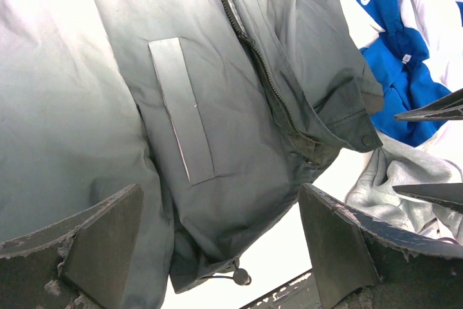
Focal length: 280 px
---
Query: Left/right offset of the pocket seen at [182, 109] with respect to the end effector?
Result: 4.2 centimeters left
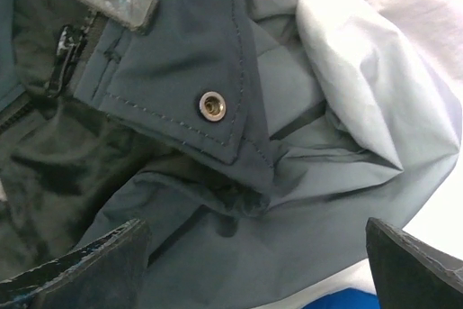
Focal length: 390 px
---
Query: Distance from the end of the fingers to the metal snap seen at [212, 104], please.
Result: 4.9 centimeters
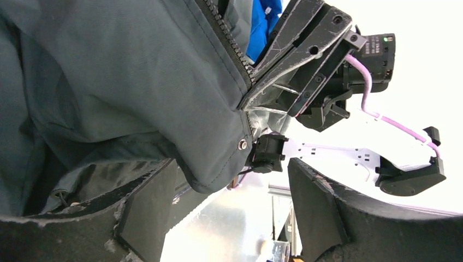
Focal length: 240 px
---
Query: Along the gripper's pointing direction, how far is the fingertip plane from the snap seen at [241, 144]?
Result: 4.4 centimeters
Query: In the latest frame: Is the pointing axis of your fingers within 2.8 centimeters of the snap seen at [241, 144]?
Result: No
